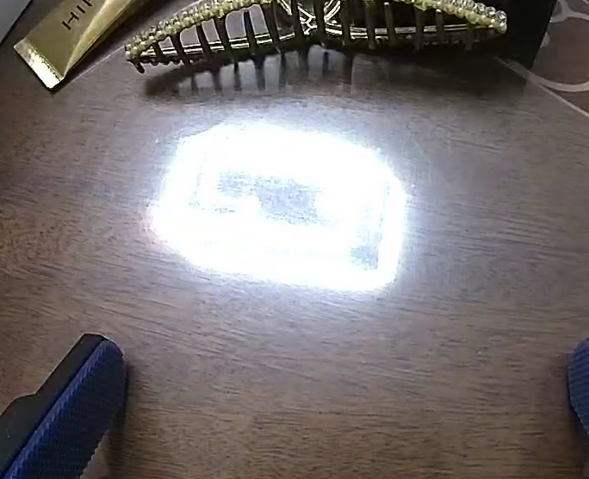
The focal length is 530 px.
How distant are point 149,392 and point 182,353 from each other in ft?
0.041

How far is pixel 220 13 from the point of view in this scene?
14.0 centimetres

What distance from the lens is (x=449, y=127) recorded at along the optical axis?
5.53 inches

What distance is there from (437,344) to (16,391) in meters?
0.106

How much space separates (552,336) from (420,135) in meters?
0.064

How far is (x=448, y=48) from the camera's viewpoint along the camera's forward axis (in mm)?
152

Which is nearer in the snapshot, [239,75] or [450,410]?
[450,410]

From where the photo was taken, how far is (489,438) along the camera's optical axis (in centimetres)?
10.8

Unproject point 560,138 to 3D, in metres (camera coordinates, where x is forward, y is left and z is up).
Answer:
(0.136, -0.076, 0.028)

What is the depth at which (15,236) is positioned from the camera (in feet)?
0.456

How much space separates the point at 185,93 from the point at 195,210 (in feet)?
0.132

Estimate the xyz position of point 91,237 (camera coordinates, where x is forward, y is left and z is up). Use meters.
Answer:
(0.137, 0.055, 0.000)

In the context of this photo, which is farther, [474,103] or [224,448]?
[474,103]

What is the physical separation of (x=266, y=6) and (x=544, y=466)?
142mm

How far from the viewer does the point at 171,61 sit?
0.503 feet

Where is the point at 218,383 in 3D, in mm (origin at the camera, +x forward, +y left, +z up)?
(119, 18, -33)

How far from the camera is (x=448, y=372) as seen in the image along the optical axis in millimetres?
115

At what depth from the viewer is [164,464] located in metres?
0.112

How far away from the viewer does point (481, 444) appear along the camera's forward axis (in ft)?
0.352

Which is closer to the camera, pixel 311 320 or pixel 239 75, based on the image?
pixel 311 320

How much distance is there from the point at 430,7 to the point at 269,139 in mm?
57
